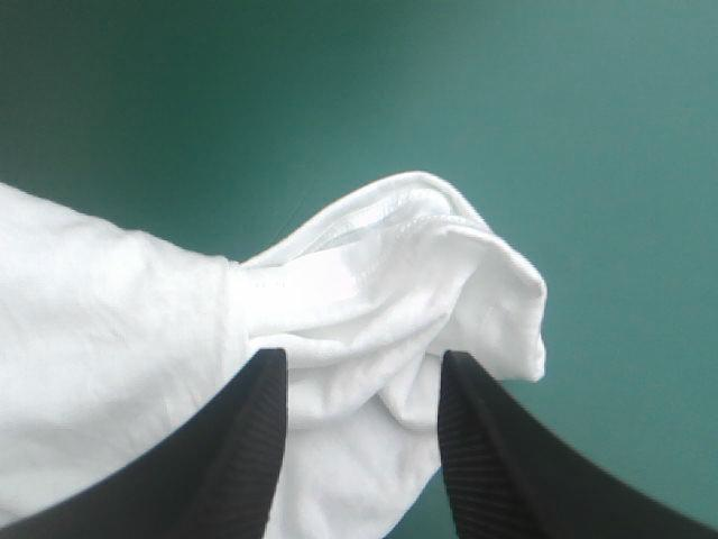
To be in line with the white cloth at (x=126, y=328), the fingertips should slide 90 mm left.
For the fingertips to be even with the white cloth, the arm must advance 84 mm.
